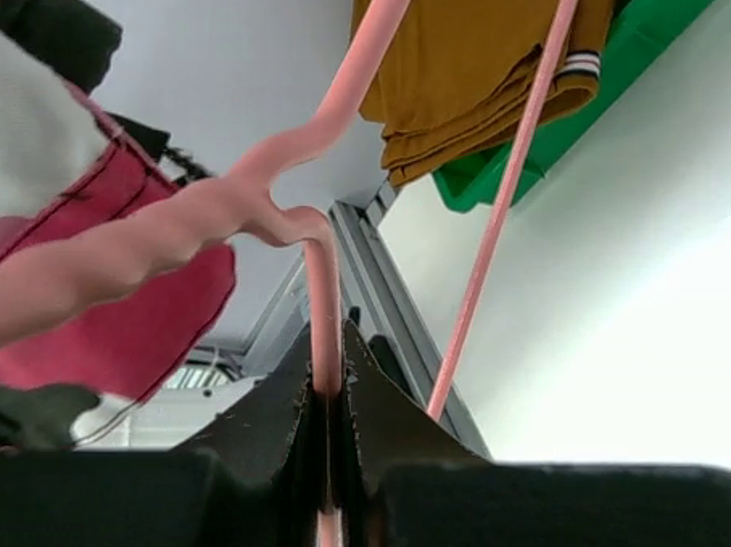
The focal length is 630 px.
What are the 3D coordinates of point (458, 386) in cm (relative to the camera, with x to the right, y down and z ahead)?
(8.0, 9.8, 55.4)

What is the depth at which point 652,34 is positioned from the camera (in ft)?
1.39

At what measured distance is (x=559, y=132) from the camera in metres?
0.47

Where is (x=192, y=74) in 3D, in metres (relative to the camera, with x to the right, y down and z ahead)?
(-0.176, -0.202, 0.625)

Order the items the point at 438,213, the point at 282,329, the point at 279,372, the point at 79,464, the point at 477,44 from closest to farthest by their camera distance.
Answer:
the point at 79,464, the point at 279,372, the point at 477,44, the point at 438,213, the point at 282,329

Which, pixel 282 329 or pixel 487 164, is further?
pixel 282 329

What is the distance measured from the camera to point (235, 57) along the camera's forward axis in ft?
2.05

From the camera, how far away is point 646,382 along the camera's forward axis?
0.41 metres

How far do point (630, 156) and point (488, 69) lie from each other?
0.12 metres

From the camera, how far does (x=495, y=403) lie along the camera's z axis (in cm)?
51.5

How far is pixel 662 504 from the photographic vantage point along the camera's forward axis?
0.03m

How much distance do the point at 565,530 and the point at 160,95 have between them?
66.5 cm

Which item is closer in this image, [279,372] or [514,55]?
[279,372]

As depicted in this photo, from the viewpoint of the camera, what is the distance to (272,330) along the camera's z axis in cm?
86.1

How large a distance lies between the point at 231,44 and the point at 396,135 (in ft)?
0.73

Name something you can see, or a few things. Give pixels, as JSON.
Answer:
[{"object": "wire", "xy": [321, 320]}]

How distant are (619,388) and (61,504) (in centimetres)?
44.1

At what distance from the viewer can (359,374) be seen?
110mm
